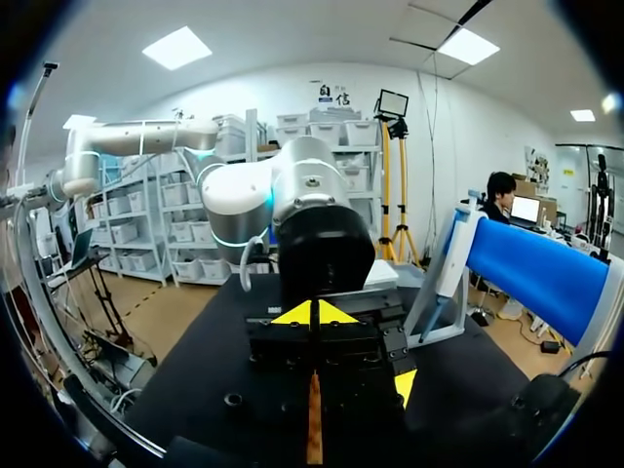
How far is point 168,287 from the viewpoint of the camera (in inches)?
78.81

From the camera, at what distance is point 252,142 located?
1.676 metres

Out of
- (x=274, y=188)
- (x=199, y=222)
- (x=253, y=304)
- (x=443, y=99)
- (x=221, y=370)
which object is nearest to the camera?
(x=274, y=188)

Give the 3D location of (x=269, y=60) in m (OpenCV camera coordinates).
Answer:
(-0.559, -2.003, 1.825)

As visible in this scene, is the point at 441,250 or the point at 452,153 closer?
the point at 441,250

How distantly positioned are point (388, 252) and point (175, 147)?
1.793 meters

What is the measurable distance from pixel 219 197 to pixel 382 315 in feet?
0.753

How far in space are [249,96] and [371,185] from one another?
1.836 m

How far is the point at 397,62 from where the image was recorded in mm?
1825

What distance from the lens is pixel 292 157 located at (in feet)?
0.893

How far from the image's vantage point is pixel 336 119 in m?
2.118

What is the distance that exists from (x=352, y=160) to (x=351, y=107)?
3.253ft

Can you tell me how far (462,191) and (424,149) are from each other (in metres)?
0.826

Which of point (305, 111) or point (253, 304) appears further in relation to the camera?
point (305, 111)

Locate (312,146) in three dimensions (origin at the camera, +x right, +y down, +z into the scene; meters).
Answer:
(-0.005, -0.121, 0.292)

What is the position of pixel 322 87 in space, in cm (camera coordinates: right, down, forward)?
(7.2, -166.3, 203.1)

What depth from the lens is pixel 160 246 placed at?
7.034 ft

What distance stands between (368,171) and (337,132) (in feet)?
2.051

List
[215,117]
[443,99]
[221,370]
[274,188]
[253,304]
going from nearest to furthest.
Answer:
1. [274,188]
2. [221,370]
3. [253,304]
4. [215,117]
5. [443,99]

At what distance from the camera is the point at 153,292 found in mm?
1811

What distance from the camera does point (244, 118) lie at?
210.8cm

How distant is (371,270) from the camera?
1.818 ft

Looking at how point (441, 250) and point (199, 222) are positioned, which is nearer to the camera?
point (441, 250)
